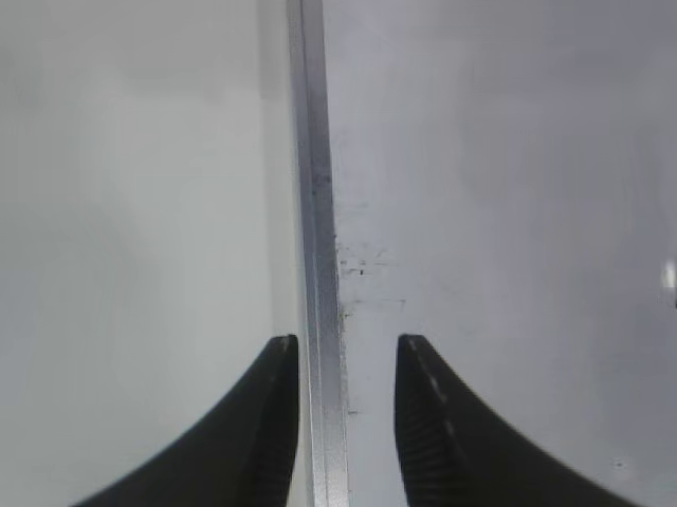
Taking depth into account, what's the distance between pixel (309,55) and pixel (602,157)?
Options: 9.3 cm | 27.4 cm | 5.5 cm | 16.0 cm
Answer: 16.0 cm
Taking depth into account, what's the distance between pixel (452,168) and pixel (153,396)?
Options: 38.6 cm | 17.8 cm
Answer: 17.8 cm
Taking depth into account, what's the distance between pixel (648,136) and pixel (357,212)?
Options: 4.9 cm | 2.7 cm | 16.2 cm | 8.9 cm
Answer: 16.2 cm
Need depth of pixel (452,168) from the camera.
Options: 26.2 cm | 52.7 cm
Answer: 26.2 cm
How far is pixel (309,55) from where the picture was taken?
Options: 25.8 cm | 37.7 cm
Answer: 25.8 cm
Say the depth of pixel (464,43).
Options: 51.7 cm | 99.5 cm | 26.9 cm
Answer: 26.9 cm
